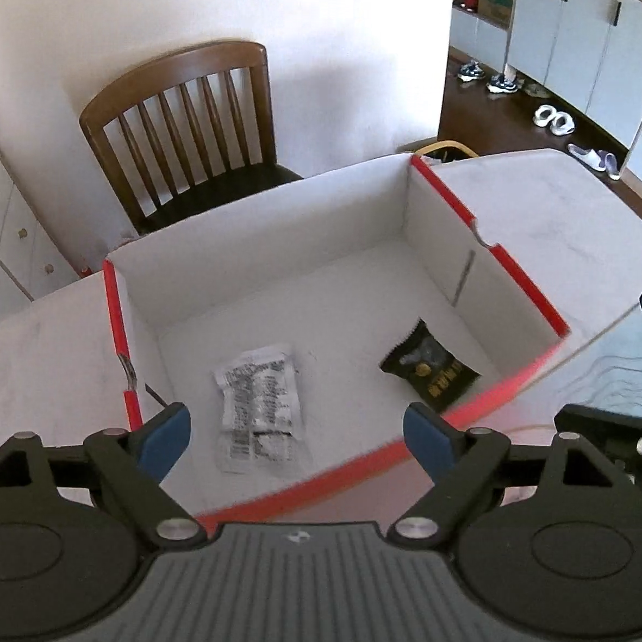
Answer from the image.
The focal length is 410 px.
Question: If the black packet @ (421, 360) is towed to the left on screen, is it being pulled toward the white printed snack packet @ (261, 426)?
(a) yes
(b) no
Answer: a

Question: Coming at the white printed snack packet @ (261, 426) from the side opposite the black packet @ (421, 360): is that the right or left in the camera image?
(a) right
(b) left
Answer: b

